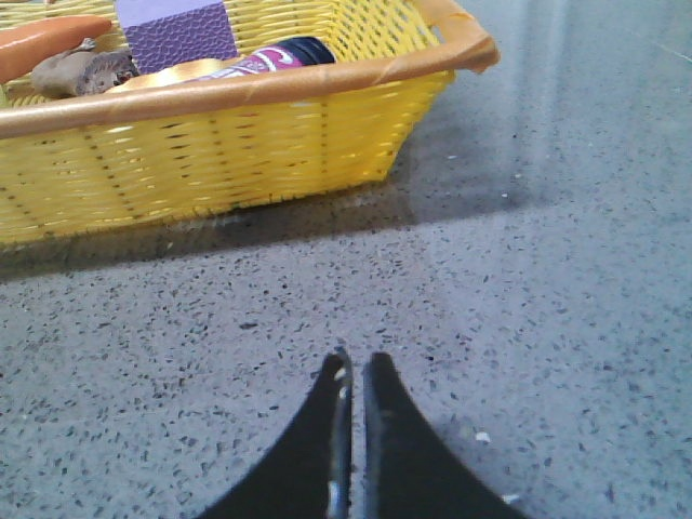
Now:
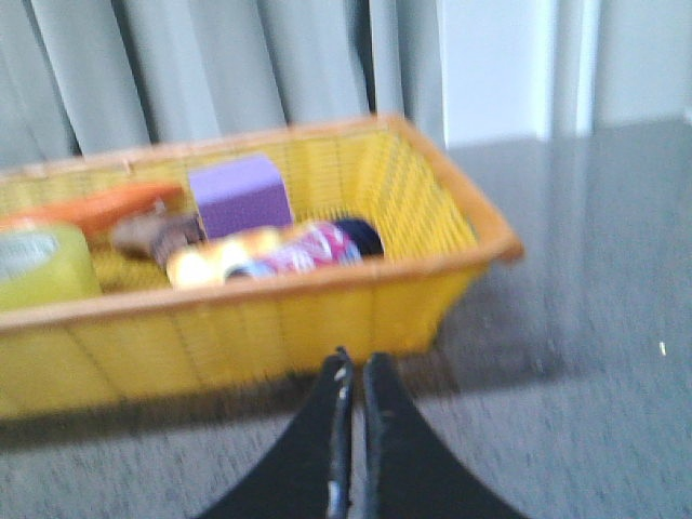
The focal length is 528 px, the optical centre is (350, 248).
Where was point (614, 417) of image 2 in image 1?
[579, 240]
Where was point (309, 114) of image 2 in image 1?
out of view
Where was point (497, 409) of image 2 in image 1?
[458, 237]
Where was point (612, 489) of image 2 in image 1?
[572, 304]
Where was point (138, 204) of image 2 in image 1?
[60, 41]
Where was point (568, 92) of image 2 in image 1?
out of view
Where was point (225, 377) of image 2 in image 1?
[162, 212]
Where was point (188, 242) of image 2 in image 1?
[119, 80]
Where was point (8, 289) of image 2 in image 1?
out of view
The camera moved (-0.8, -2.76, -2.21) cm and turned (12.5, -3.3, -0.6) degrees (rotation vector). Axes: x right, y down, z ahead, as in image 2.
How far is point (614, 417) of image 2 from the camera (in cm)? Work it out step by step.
Same point in image 1: (579, 240)
Lens distortion: small
Corrected for the turn = (579, 240) rotated by (-12.5, 3.3, 0.6) degrees = (621, 361)
Shift in y = 361 − 417 = -56 px
Pixels from centre = 361 − 248 = 113 px
Depth = (focal length × move down − pixels from centre × move ahead) ÷ shift = (528 × (-2.76) − 113 × (-2.21)) ÷ (-56) = (-1457.28 − (-249.73)) ÷ (-56) = -1207.55 ÷ (-56) = 21.6 cm
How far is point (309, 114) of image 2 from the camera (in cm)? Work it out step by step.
Same point in image 1: out of view, so can't triangulate
Estimated depth ≈ 64.4 cm
